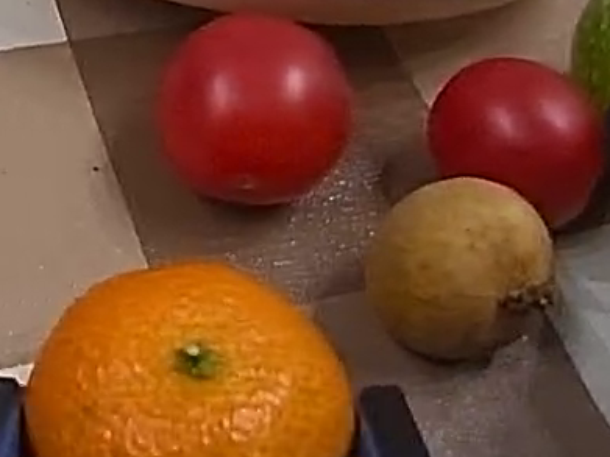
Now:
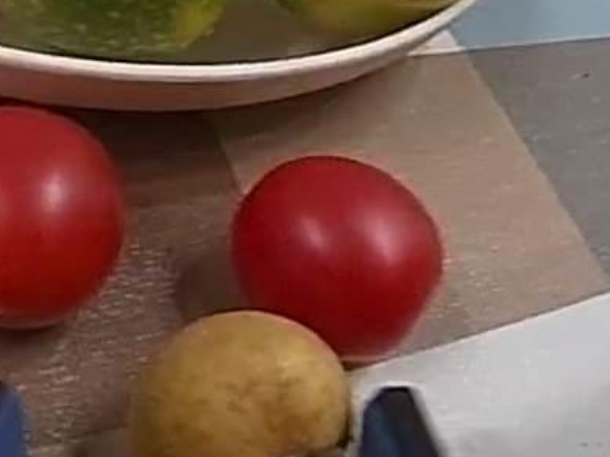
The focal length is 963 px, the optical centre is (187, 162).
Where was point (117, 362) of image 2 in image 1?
[338, 238]
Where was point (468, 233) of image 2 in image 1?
out of view
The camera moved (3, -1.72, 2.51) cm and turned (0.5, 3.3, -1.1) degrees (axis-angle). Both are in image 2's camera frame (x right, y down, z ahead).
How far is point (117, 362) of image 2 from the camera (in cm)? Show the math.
In image 1: (338, 238)
Lens distortion: small
Corrected for the turn = (338, 238) rotated by (-0.5, -3.3, 1.1) degrees = (280, 248)
Shift in x = 280 - 117 = 163 px
Pixels from centre = 280 - 187 = 93 px
Depth = (focal length * move right - pixels from centre * move ahead) / shift = (963 * 3 - 93 * 2.51) / 163 = (2889 - 233.43) / 163 = 2655.57 / 163 = 16.3 cm
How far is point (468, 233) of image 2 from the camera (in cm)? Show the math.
In image 1: out of view, so can't triangulate
Estimated depth ≈ 19.6 cm
